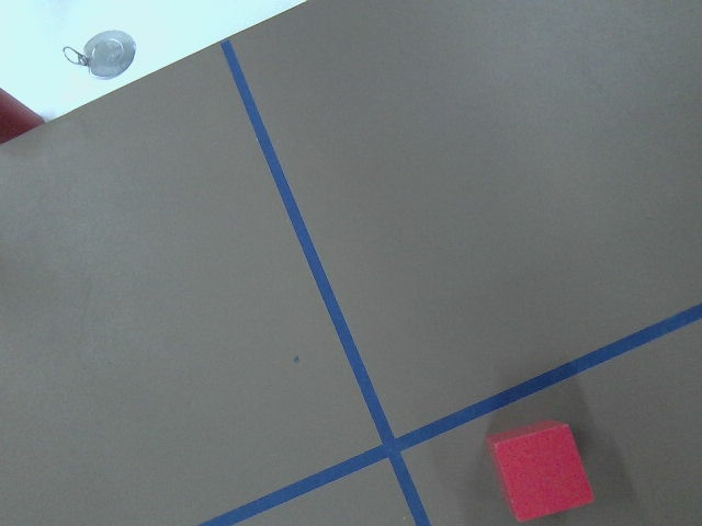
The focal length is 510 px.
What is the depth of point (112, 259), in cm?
45.9
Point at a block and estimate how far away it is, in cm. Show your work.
Position in the image: (539, 470)
Opposite edges: (502, 482), (581, 455)
Apparent size = √((581 - 502)² + (482 - 455)²) = 83 px
Real size ≈ 5.4 cm
Depth = focal length · real size / apparent size = 510 · 5.4 / 83 = 33.2 cm
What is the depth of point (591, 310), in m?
0.396
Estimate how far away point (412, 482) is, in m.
0.386
